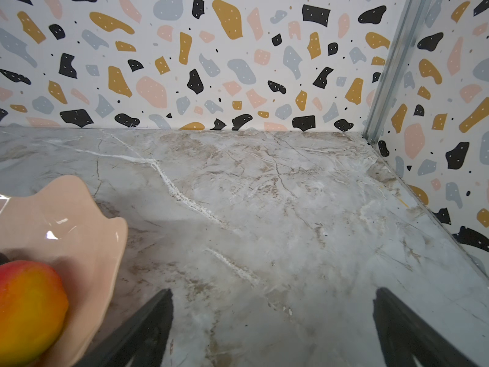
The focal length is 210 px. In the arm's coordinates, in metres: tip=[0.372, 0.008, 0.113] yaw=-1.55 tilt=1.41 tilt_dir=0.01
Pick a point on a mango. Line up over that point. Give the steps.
Mango: pixel (37, 316)
Going straight down, the gripper lands: below the image
Offset right in the image ≈ -0.150 m
Offset up in the image ≈ 0.014 m
Image right, in the arm's axes = (cos(yaw), sin(yaw)) = (cos(-1.55), sin(-1.55)) = (0.021, -1.000)
Image up, in the arm's axes = (-sin(yaw), cos(yaw)) = (1.000, 0.021)
Move = offset right × image right + offset up × image up = -0.150 × (0.021, -1.000) + 0.014 × (1.000, 0.021) = (0.011, 0.150) m
Goal = tip + move = (0.372, 0.008) + (0.011, 0.150) = (0.383, 0.158) m
Distance to move = √(0.011² + 0.150²) = 0.150 m
Lined up before the move (within 0.02 m)? 0.150 ≥ 0.02, so no
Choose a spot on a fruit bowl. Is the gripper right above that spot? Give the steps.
Fruit bowl: pixel (51, 227)
Going straight down, the gripper lands: below the image
Offset right in the image ≈ -0.205 m
Offset up in the image ≈ 0.087 m
Image right, in the arm's axes = (cos(yaw), sin(yaw)) = (cos(-1.55), sin(-1.55)) = (0.021, -1.000)
Image up, in the arm's axes = (-sin(yaw), cos(yaw)) = (1.000, 0.021)
Move = offset right × image right + offset up × image up = -0.205 × (0.021, -1.000) + 0.087 × (1.000, 0.021) = (0.083, 0.207) m
Goal = tip + move = (0.372, 0.008) + (0.083, 0.207) = (0.455, 0.215) m
Distance to move = √(0.083² + 0.207²) = 0.223 m
Lined up (within 0.02 m)? 0.223 ≥ 0.02, so no
